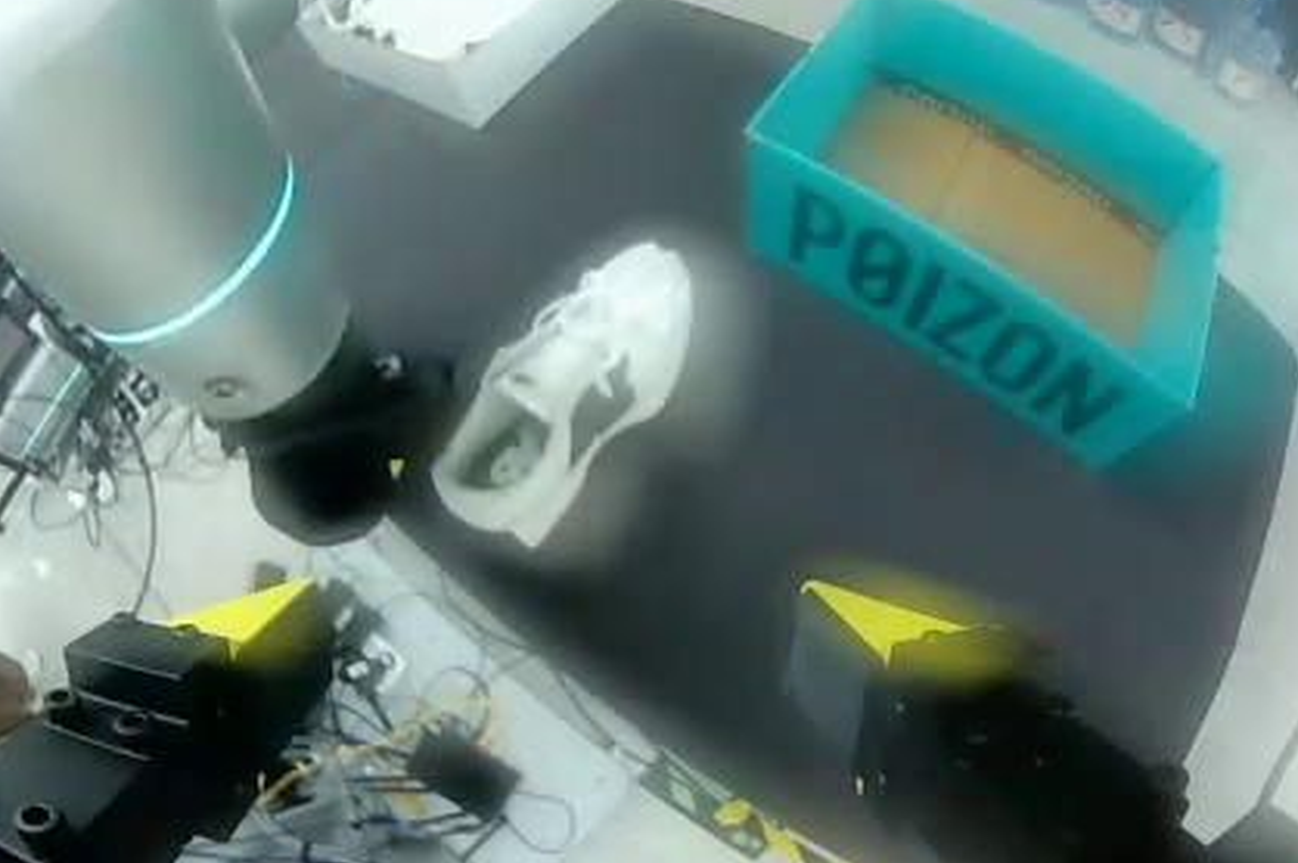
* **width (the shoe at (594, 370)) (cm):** 10.9
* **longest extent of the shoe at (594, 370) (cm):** 27.6
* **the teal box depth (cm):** 42.3
